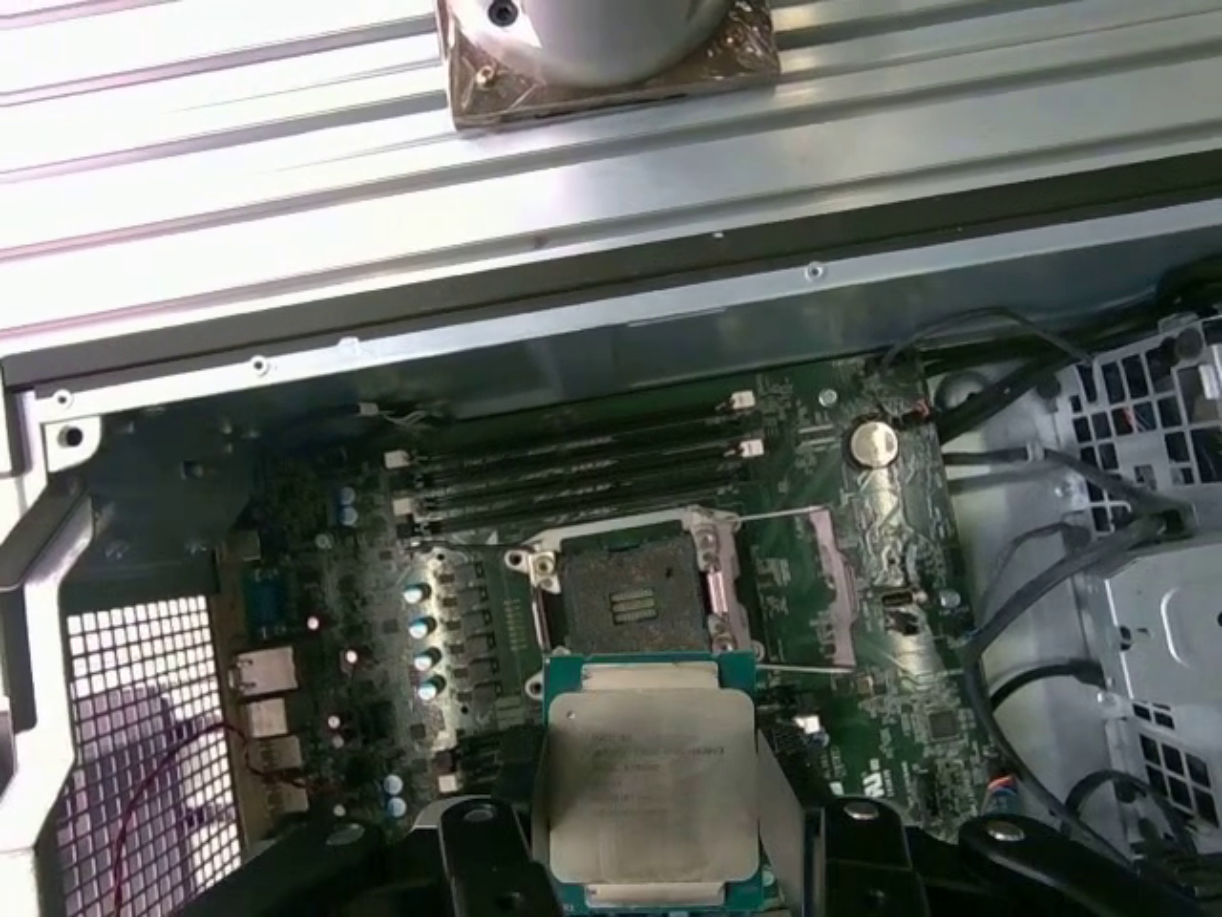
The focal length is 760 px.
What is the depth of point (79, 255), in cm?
36.6
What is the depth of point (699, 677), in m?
0.167
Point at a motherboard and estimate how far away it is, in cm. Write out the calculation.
Location: (760, 514)
Edge pixels: (246, 591), (967, 598)
Apparent size = sqrt((967 - 246)^2 + (598 - 591)^2) = 721 px
Physical size: about 30.8 cm
Distance from the camera = focal length * physical size / apparent size = 760 * 30.8 / 721 = 32.5 cm
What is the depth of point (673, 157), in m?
0.363
